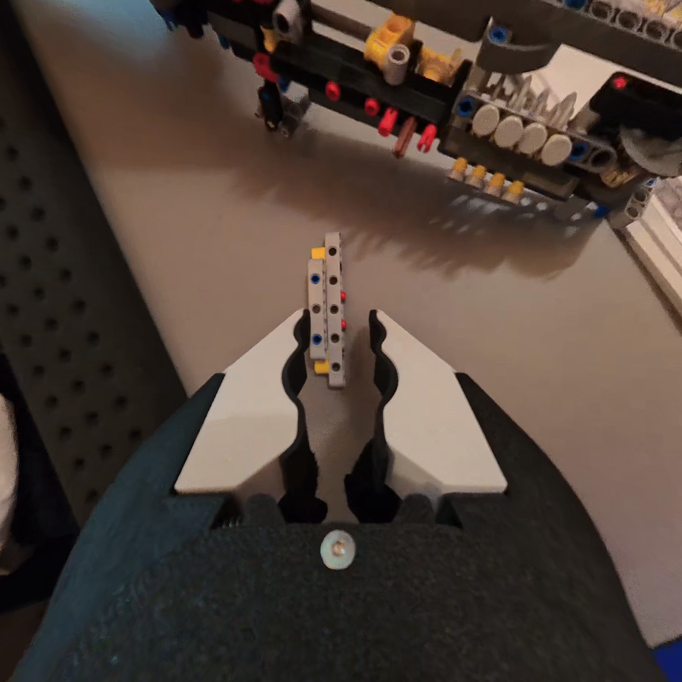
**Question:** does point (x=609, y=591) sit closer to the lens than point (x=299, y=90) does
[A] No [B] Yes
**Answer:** B

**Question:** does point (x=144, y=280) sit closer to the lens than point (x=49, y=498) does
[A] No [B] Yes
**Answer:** B

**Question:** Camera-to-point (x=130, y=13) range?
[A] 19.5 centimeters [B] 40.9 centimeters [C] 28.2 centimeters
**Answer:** A

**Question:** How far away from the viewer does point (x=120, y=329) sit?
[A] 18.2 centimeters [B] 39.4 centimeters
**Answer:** A

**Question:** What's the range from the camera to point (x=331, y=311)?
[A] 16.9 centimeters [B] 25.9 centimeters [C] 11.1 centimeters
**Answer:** A

